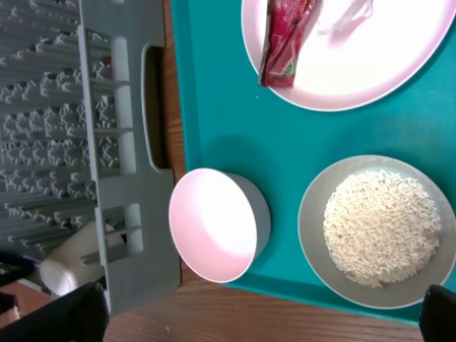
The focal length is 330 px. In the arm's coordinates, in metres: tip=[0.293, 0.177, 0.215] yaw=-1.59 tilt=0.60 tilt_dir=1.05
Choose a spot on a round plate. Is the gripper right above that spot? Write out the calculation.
Round plate: at (361, 61)
Spot straight below the gripper: (395, 191)
Offset right in the image ~ -0.034 m
Offset up in the image ~ 0.107 m
Image right, in the arm's axes = (cos(yaw), sin(yaw)) = (cos(-1.59), sin(-1.59)) = (-0.019, -1.000)
Image up, in the arm's axes = (-sin(yaw), cos(yaw)) = (1.000, -0.019)
Move = offset right * image right + offset up * image up = -0.034 * (-0.019, -1.000) + 0.107 * (1.000, -0.019) = (0.108, 0.032) m
New position = tip + move = (0.293, 0.177) + (0.108, 0.032) = (0.401, 0.209) m
Length of the move = sqrt(0.108**2 + 0.032**2) = 0.113 m
Lined up (within 0.02 m)? 0.113 >= 0.02, so no
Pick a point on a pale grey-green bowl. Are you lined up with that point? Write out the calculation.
Pale grey-green bowl: at (401, 293)
Spot straight below the gripper: (395, 191)
Offset right in the image ~ 0.014 m
Offset up in the image ~ -0.080 m
Image right, in the arm's axes = (cos(yaw), sin(yaw)) = (cos(-1.59), sin(-1.59)) = (-0.019, -1.000)
Image up, in the arm's axes = (-sin(yaw), cos(yaw)) = (1.000, -0.019)
Move = offset right * image right + offset up * image up = 0.014 * (-0.019, -1.000) + (-0.080) * (1.000, -0.019) = (-0.080, -0.012) m
New position = tip + move = (0.293, 0.177) + (-0.080, -0.012) = (0.213, 0.165) m
Length of the move = sqrt((-0.080)**2 + (-0.012)**2) = 0.081 m
Lined up (within 0.02 m)? 0.081 >= 0.02, so no
